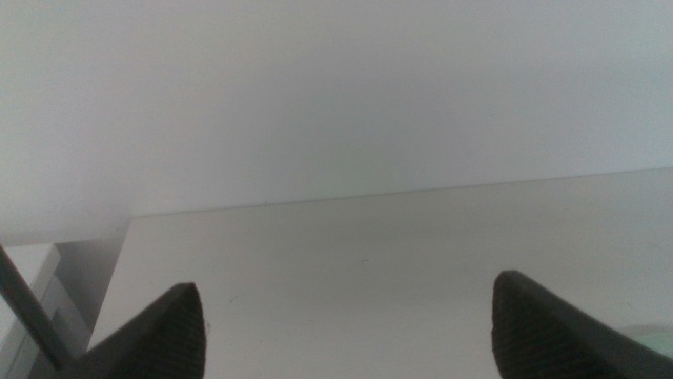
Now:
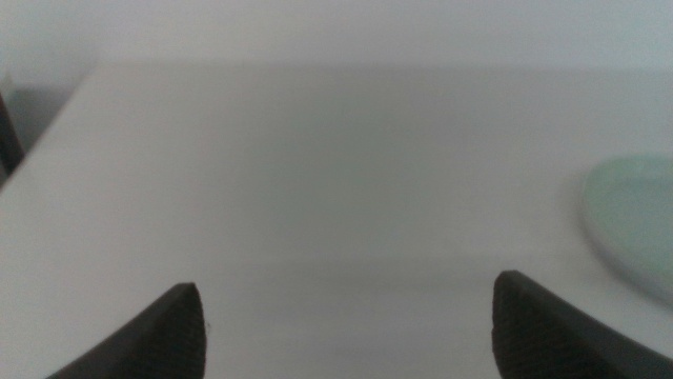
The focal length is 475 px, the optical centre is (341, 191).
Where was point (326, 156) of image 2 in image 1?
[357, 338]
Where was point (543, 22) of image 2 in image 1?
[556, 148]
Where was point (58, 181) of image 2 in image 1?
out of view
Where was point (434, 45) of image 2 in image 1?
[451, 175]
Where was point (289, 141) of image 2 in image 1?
[322, 319]
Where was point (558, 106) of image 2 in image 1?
[577, 241]
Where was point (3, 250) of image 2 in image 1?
out of view
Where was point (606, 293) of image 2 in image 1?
out of view
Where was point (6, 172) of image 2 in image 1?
out of view
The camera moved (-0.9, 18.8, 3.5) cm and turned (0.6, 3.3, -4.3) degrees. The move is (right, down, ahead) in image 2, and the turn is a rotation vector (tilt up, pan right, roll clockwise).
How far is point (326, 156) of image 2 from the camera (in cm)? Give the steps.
Same point in image 1: (357, 338)
Lens distortion: small
Without the rotation = (357, 338) rotated by (-0.6, -3.3, 4.3) degrees = (318, 343)
Disparity in y = 343 − 156 = 187 px
Pixels from centre = 343 − 191 = 152 px
Depth = (focal length × move down − pixels from centre × move ahead) / disparity = (475 × 18.8 − 152 × 3.5) / 187 = (8930 − 532) / 187 = 8398 / 187 = 44.9 cm
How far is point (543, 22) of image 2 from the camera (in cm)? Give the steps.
Same point in image 1: (556, 148)
Lens distortion: small
Without the rotation = (556, 148) rotated by (-0.6, -3.3, 4.3) degrees = (526, 169)
Disparity in y = 169 − 22 = 147 px
Pixels from centre = 169 − 191 = -22 px
Depth = (focal length × move down − pixels from centre × move ahead) / disparity = (475 × 18.8 − (-22) × 3.5) / 147 = (8930 − (-77)) / 147 = 9007 / 147 = 61.3 cm
